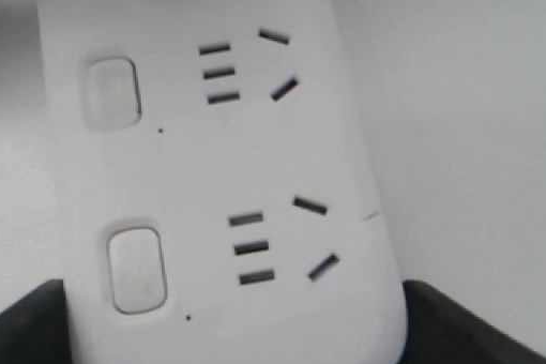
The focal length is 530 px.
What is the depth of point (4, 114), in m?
0.157
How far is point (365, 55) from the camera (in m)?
0.161
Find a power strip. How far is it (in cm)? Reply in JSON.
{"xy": [232, 282], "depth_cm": 11.9}
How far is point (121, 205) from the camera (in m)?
0.126
